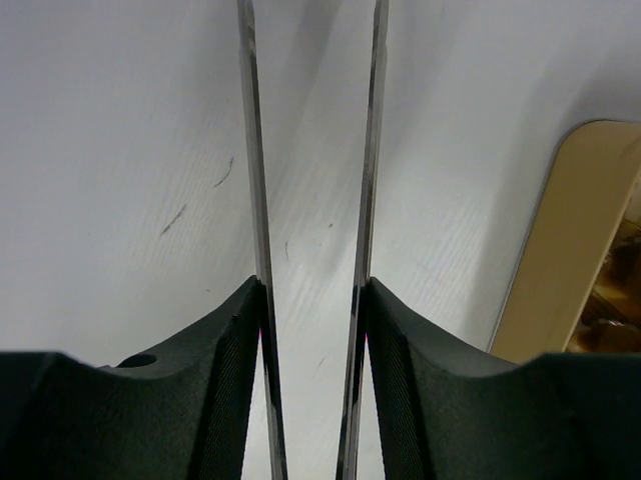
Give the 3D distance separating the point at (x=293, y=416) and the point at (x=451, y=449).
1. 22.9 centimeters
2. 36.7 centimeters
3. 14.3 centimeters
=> 1
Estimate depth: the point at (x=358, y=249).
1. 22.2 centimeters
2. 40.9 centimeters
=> 1
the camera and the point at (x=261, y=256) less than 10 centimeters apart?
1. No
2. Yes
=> 1
